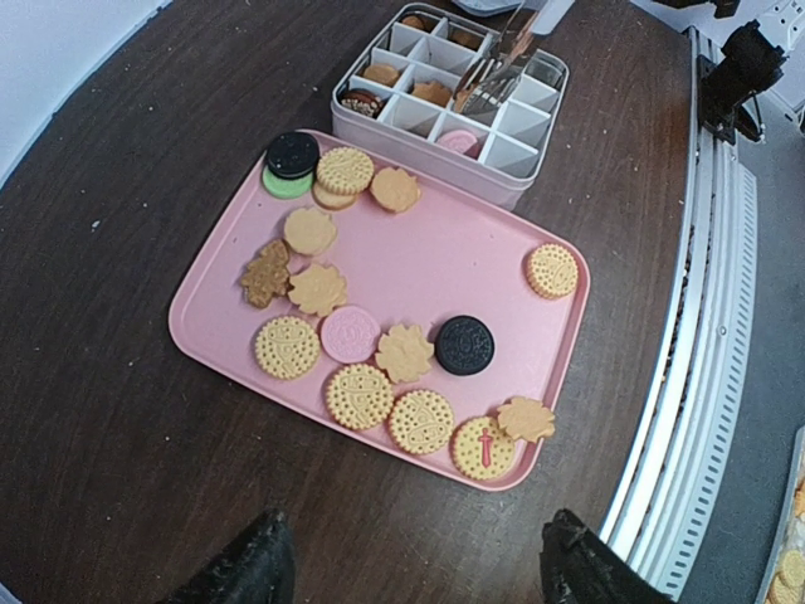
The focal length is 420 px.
Which is the closer one to the gripper tips, the pink tray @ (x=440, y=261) or the pale pink round cookie @ (x=350, y=330)?

Looks like the pale pink round cookie.

need the TCP aimed at the grey divided box @ (x=425, y=49), camera frame up or down?

Up.

What is the lateral distance, with direction, from the gripper tips to the grey divided box @ (x=425, y=49)?

That's 0.7 centimeters to the right.

In the direction the gripper is pointing, how far off is the grey divided box @ (x=425, y=49)?

37.4 centimeters or so.

